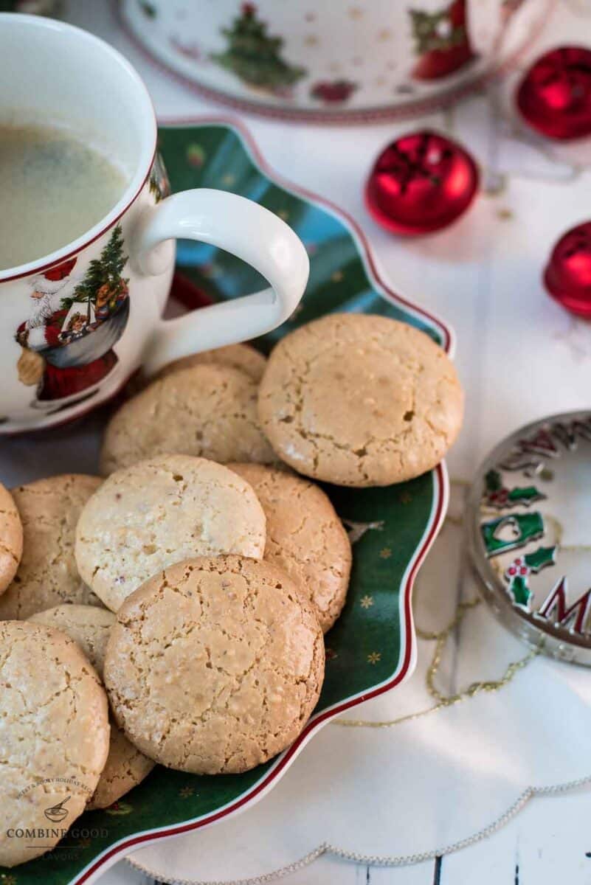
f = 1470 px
Not the pixel distance, the real one: how far is the round cookie near column 214, row 664 from the spot at column 381, row 37? Report lengths in centimetres.

roughly 25.5 cm

Which lies at the greater depth: the round cookie near column 214, row 664 or the red jingle bell ornament near column 421, row 183?

the red jingle bell ornament

What is the distance between the camera and the spot at column 381, row 37? Report lengths in centimetres.

roughly 52.2 cm

